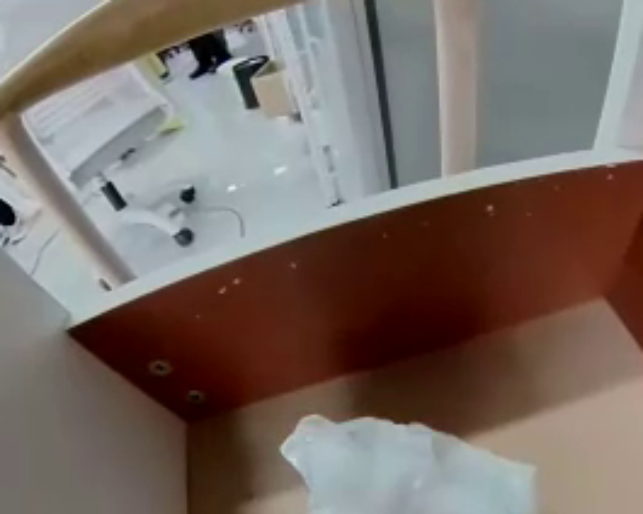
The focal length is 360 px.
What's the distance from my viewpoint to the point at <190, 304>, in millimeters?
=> Approximately 151 millimeters.
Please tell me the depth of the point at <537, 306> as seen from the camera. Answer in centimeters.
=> Approximately 18.2 centimeters.
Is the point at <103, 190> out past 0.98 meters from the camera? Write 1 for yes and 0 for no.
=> 1
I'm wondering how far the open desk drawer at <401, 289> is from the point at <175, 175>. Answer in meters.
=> Approximately 1.809 meters.
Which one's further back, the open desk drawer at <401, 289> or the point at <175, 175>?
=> The point at <175, 175>.
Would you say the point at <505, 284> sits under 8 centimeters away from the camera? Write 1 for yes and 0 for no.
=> 0
